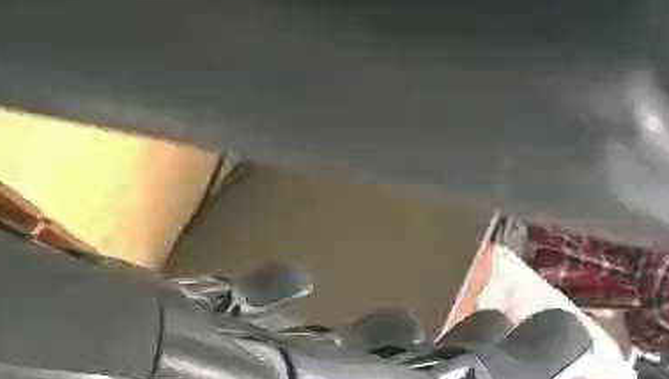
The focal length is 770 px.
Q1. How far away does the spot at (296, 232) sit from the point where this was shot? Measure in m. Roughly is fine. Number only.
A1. 0.53

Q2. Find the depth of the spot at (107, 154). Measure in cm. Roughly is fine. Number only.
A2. 50

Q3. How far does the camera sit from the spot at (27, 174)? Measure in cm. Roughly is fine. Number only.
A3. 44

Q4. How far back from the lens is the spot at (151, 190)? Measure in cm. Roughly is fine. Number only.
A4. 55

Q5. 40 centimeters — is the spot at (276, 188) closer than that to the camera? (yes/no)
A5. No

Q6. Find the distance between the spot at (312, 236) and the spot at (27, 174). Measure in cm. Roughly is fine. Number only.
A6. 18

